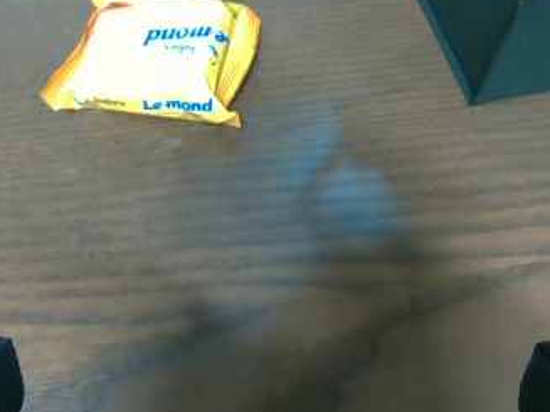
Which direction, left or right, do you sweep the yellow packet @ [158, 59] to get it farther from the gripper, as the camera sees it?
left
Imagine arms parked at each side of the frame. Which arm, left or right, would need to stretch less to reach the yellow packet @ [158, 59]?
left
